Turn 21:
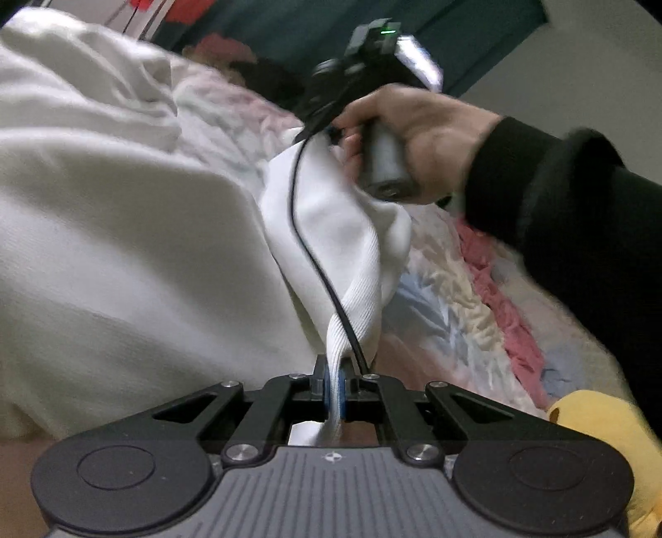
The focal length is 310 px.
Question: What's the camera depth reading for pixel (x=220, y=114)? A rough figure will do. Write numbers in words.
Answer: fourteen inches

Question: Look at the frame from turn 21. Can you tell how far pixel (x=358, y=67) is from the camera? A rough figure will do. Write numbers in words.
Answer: eight inches

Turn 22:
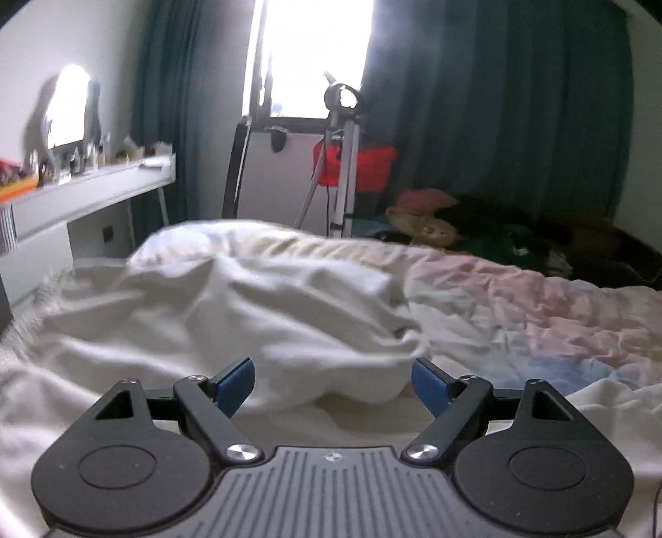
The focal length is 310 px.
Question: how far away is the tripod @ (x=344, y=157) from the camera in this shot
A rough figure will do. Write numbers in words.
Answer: forty inches

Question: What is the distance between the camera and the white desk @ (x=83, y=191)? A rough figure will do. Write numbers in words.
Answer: thirty-four inches

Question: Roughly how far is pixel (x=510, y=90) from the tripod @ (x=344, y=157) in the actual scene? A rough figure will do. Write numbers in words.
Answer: forty-one inches

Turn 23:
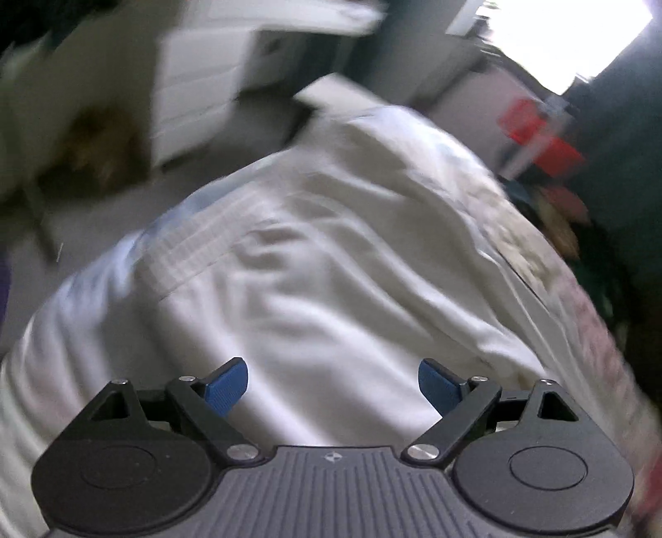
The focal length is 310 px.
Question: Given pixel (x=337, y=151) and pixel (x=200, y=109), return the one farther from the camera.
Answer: pixel (x=200, y=109)

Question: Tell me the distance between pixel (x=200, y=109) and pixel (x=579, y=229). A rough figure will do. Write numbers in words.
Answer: sixty-five inches

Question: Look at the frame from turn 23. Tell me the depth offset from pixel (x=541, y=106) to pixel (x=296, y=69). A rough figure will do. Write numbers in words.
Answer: twenty-nine inches

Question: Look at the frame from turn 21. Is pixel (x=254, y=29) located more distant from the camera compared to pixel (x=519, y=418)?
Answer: yes

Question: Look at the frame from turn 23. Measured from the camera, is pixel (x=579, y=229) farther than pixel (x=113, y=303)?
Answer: yes

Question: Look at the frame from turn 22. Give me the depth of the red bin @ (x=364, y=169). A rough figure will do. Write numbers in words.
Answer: forty-six inches

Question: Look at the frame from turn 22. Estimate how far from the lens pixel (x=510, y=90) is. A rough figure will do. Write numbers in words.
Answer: forty-five inches

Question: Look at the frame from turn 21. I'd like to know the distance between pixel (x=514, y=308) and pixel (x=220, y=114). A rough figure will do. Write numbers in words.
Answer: forty-three inches

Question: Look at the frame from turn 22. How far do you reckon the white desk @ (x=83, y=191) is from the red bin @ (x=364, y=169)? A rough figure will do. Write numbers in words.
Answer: forty-five inches

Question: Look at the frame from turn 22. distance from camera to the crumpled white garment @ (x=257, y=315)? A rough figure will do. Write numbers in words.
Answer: twelve inches

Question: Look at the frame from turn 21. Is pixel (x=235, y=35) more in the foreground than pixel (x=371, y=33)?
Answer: no

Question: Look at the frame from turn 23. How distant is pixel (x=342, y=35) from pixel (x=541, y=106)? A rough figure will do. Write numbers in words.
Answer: forty-five inches

